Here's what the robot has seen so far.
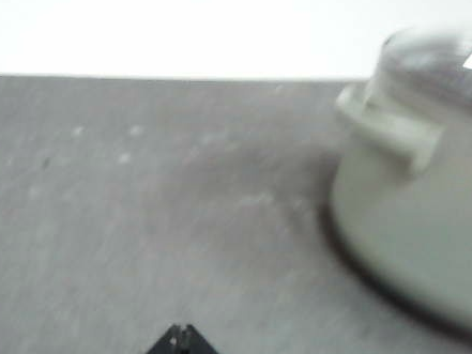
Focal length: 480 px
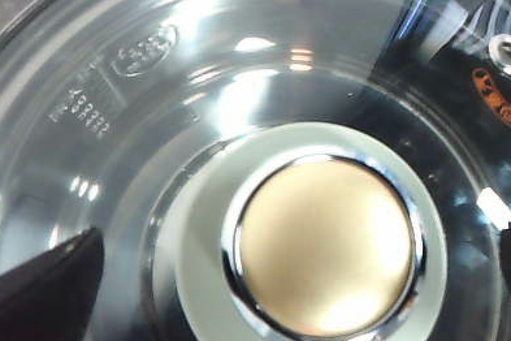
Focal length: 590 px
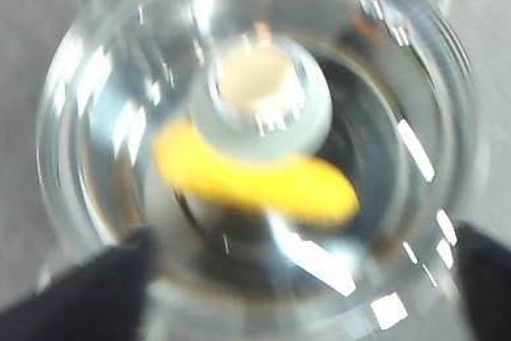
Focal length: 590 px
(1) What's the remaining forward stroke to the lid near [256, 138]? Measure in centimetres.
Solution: 14.8cm
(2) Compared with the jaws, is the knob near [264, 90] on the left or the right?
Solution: Left
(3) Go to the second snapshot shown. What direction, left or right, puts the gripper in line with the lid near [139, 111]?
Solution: Left
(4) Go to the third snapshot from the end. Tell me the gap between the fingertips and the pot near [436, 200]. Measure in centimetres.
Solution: 21.5cm
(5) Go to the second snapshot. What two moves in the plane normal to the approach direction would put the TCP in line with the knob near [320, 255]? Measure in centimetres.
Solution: Right 0.4cm, down 0.1cm
